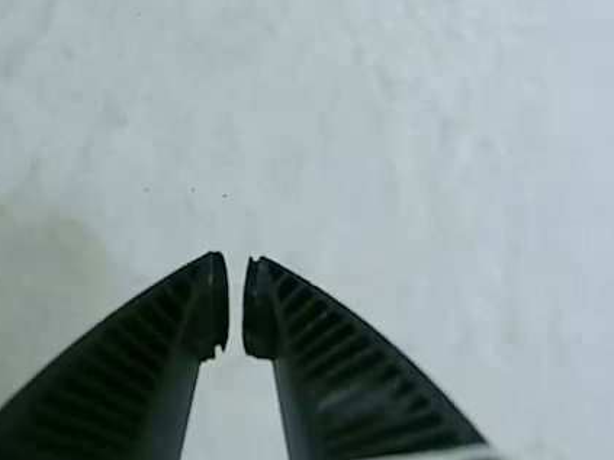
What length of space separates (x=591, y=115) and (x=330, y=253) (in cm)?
14.5

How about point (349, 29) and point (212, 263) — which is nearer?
point (212, 263)

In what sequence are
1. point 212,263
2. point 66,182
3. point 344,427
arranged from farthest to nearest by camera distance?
point 66,182, point 212,263, point 344,427

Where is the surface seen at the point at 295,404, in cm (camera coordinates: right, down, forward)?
(-0.2, 2.6, 9.9)

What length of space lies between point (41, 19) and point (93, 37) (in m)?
0.017

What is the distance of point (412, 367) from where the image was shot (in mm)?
104

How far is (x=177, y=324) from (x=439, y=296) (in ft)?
0.424

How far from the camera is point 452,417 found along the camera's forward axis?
9.4cm

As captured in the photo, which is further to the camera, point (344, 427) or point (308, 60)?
point (308, 60)

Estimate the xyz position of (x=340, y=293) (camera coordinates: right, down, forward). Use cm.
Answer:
(1.1, 2.0, 21.2)

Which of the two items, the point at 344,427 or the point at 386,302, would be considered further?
the point at 386,302

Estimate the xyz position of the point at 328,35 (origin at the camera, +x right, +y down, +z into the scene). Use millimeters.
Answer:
(8, -75, 253)

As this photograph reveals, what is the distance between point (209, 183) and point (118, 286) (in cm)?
4.5

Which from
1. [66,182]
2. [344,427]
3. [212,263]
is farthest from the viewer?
[66,182]

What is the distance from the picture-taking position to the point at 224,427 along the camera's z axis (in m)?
0.184

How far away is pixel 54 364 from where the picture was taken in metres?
0.101

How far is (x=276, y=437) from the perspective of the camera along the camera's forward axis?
188 mm

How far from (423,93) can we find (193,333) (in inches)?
6.75

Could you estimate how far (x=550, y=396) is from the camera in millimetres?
226

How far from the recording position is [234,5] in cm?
24.3

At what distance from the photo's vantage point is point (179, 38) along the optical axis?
0.227 m

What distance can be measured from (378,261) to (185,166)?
0.233 feet

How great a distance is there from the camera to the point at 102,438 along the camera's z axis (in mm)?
89
